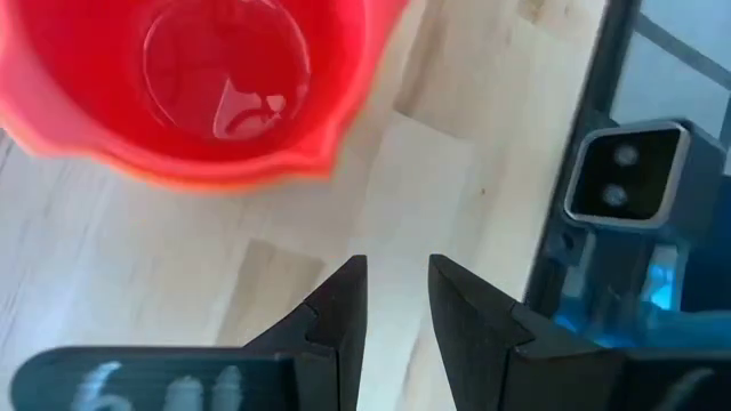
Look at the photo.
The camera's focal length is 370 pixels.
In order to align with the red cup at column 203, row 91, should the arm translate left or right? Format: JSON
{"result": "left"}
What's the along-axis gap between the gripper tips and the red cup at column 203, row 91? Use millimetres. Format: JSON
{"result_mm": 43}
